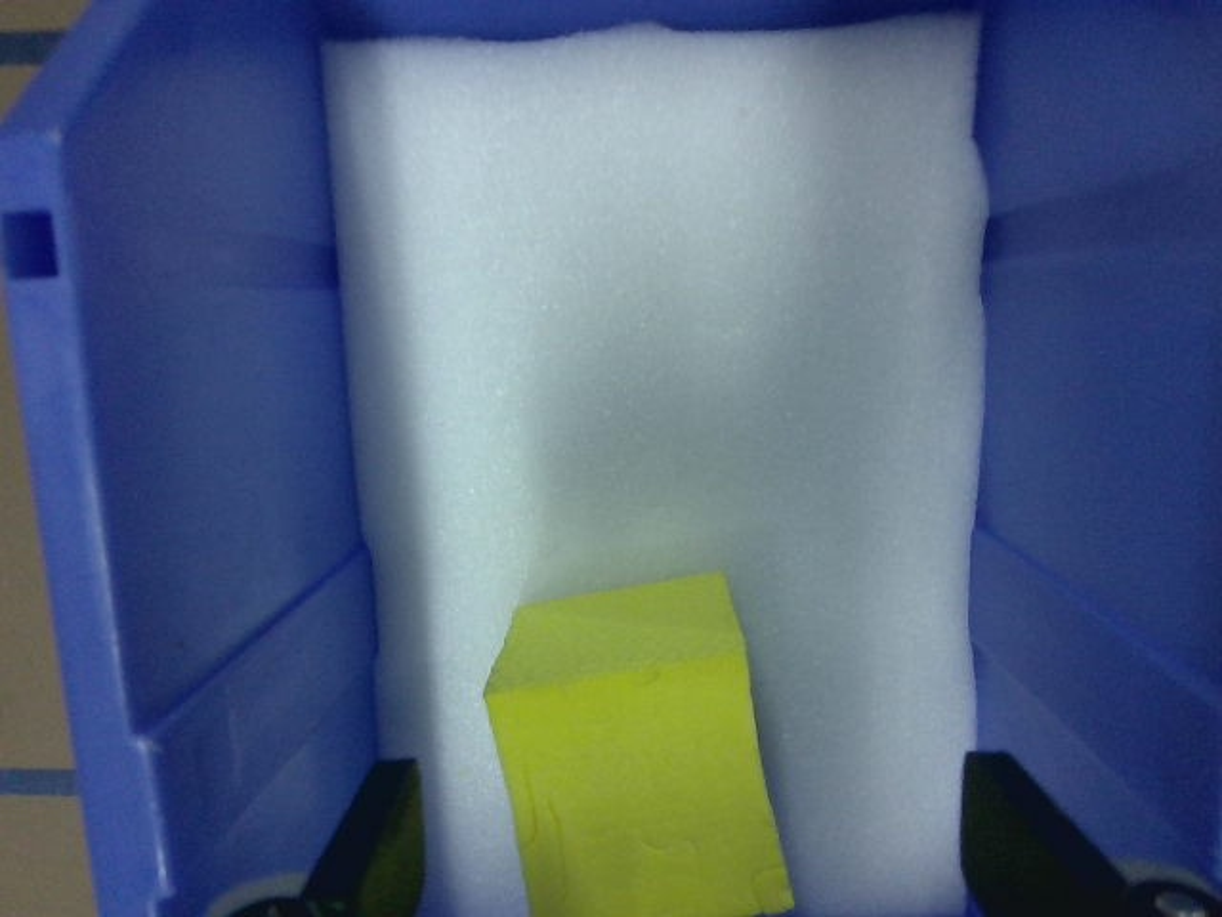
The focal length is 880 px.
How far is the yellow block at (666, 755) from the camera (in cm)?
18.7
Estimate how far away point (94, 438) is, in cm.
13.7
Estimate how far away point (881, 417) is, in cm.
22.8
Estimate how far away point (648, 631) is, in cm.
20.5
